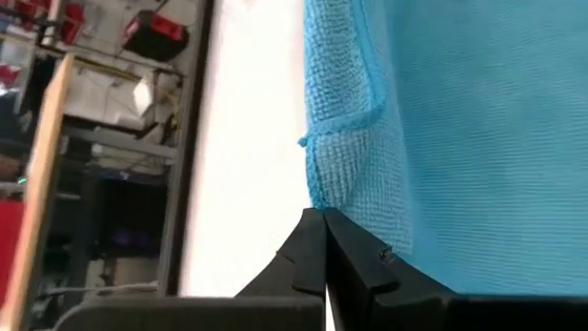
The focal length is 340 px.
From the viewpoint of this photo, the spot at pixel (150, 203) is 8 ft away.
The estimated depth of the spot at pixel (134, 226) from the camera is 8 ft.
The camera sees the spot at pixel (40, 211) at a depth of 5 ft.
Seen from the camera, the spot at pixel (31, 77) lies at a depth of 9 ft.
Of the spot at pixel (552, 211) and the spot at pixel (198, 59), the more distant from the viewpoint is the spot at pixel (198, 59).
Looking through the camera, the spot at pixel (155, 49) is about 9 ft away.
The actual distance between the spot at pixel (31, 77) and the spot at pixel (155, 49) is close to 3 ft.
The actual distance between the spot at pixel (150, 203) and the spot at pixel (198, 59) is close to 7 ft.
